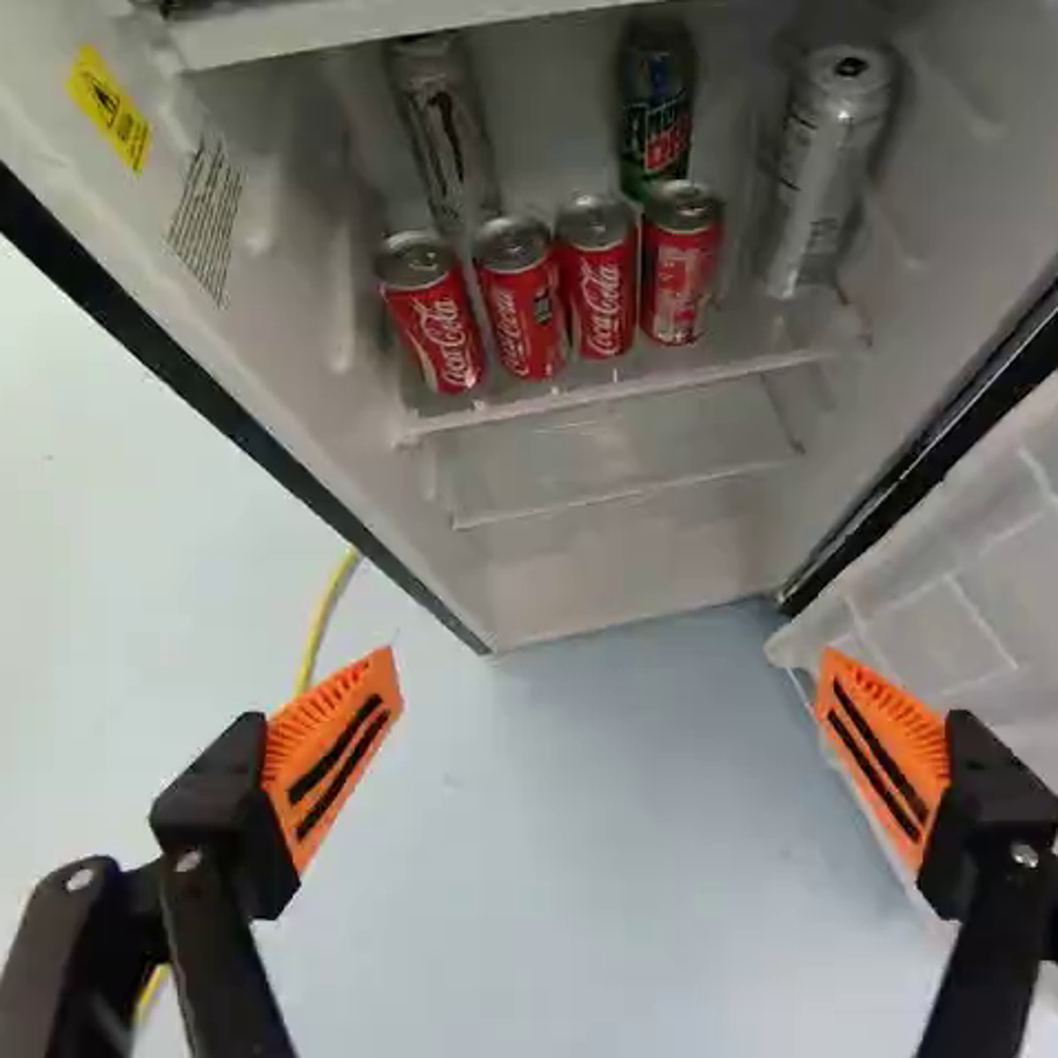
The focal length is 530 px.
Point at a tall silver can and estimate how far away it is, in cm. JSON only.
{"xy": [828, 171], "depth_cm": 35.7}
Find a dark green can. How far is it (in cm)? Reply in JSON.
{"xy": [657, 105], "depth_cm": 43.3}
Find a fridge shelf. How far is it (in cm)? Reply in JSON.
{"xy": [642, 382], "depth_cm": 43.1}
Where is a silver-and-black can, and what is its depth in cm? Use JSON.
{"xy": [444, 134], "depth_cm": 39.8}
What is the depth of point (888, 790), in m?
0.136
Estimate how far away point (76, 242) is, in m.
0.176
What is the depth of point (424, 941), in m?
0.589
